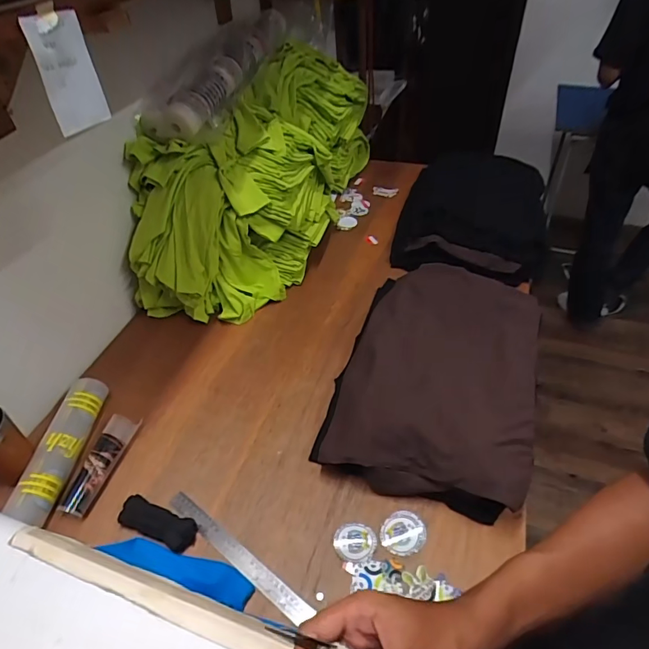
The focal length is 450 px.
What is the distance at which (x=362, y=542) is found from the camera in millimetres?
691

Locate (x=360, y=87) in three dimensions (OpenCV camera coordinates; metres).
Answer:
(0.104, -0.681, 1.283)

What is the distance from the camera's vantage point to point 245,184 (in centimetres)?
95.8

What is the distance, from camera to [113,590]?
0.51 m

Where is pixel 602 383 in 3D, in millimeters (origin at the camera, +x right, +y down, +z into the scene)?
(1139, 243, 1830)

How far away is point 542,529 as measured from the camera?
1386mm

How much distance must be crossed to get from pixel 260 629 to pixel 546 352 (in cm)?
180.2

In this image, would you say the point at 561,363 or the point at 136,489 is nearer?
the point at 136,489

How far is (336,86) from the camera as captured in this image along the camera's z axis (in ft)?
4.02

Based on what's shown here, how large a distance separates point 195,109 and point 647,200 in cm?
177.0

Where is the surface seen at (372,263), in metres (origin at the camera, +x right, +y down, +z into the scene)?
(0.128, -0.163, 1.192)

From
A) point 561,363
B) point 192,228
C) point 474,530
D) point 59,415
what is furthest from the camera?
point 561,363

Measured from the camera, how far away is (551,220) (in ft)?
7.26

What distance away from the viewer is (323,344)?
1.00 metres

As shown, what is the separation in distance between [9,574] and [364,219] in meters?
1.12

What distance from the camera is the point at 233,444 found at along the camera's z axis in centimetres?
81.7

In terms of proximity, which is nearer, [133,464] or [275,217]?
[133,464]

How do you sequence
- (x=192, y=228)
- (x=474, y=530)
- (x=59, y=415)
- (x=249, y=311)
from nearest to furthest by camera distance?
(x=474, y=530)
(x=59, y=415)
(x=192, y=228)
(x=249, y=311)

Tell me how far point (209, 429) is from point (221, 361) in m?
0.17

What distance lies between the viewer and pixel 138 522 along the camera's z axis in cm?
71.1

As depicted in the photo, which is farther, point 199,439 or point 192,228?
point 192,228

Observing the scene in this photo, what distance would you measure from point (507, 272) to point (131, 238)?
889 mm

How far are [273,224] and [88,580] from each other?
73.9 cm
